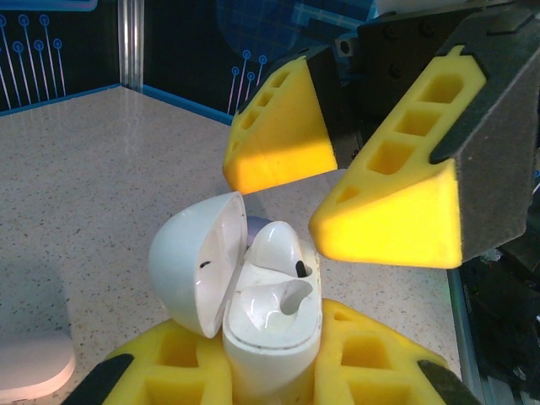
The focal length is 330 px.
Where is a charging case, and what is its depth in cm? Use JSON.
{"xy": [257, 291], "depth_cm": 7.3}
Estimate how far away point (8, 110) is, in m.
0.555
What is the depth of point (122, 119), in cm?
59.7
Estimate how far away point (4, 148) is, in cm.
44.6
